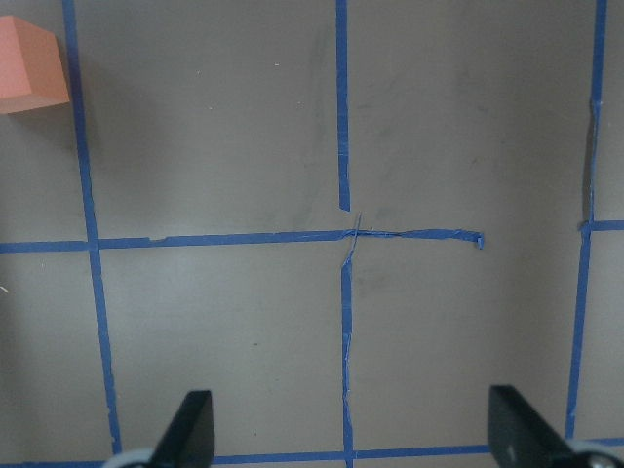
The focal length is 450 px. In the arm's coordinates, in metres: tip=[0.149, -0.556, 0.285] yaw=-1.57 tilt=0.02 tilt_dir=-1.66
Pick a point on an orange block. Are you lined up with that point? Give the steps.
Orange block: pixel (33, 83)
Spot straight below the gripper: (321, 264)
Gap right in the image ≈ -0.227 m
Gap up in the image ≈ 0.162 m
Image right, in the arm's axes = (cos(yaw), sin(yaw)) = (cos(-1.57), sin(-1.57)) = (0.001, -1.000)
Image up, in the arm's axes = (-sin(yaw), cos(yaw)) = (1.000, 0.001)
Move = gap right · image right + gap up · image up = -0.227 · (0.001, -1.000) + 0.162 · (1.000, 0.001) = (0.162, 0.227) m
New position = tip + move = (0.149, -0.556) + (0.162, 0.227) = (0.311, -0.329) m
Length of the move = √(0.162² + 0.227²) = 0.279 m
Lined up (within 0.02 m)? 0.279 ≥ 0.02, so no
